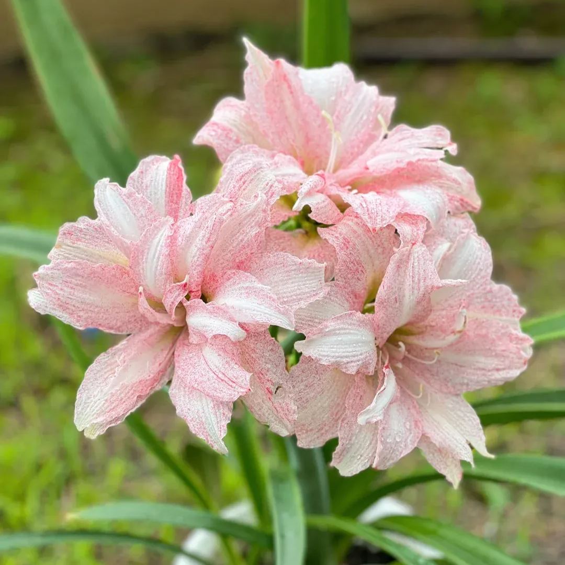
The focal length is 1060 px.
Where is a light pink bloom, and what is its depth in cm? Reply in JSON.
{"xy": [178, 301], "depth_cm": 56.2}
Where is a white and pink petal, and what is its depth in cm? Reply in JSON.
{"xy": [89, 295], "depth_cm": 57.3}
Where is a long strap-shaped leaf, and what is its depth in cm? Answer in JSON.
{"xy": [173, 519], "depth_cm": 71.9}
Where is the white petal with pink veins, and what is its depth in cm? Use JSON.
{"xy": [286, 110], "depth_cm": 63.4}
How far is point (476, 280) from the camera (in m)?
0.61
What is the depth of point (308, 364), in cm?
57.1
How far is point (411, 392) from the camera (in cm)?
61.2
